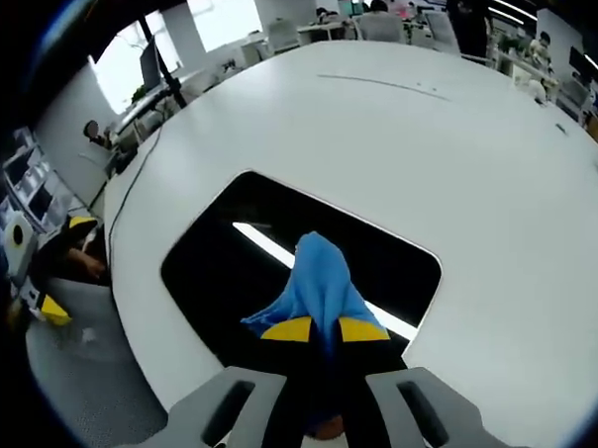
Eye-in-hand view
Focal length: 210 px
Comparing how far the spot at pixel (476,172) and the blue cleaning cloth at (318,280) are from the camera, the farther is the spot at pixel (476,172).
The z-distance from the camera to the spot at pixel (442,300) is 11.2 centimeters.
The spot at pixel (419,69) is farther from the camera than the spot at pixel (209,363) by 21.9 centimeters.
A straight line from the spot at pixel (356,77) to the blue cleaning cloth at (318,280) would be 42.3 centimeters long.
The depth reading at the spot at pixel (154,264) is 19.9 centimeters.
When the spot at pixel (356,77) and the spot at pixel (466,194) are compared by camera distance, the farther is the spot at pixel (356,77).
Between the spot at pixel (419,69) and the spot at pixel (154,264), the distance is 64.4 centimeters.
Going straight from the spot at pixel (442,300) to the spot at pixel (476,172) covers 14.8 centimeters.
